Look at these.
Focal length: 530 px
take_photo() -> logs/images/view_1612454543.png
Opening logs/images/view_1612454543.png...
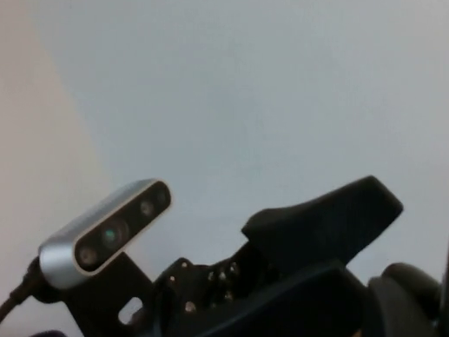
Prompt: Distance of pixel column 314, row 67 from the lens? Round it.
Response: 0.78 m

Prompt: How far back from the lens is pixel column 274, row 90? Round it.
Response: 0.82 m

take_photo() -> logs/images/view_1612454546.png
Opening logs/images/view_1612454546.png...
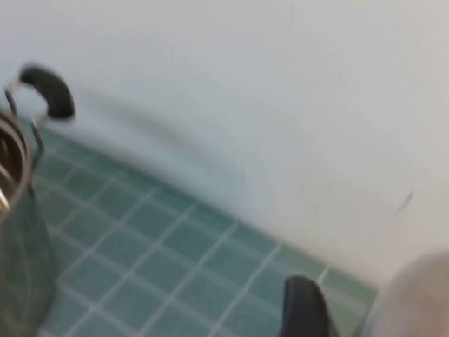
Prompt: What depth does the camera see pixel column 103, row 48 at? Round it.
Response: 0.48 m

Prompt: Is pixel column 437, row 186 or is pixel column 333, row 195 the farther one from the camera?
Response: pixel column 333, row 195

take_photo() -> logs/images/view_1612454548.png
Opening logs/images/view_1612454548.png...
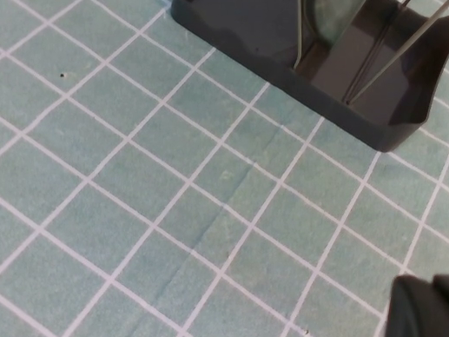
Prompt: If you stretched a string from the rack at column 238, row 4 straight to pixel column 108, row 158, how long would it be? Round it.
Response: 0.18 m

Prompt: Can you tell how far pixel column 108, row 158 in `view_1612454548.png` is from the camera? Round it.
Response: 0.32 m

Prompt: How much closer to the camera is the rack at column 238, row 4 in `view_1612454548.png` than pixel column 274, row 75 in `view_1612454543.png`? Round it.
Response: 0.39 m

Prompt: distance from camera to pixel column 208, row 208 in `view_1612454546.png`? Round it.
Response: 0.53 m

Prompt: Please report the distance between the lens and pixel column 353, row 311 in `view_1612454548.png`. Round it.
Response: 0.32 m

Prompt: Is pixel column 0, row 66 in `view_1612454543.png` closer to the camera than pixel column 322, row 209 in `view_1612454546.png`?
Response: no

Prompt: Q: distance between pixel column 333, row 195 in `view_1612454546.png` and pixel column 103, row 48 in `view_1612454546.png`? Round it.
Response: 0.24 m

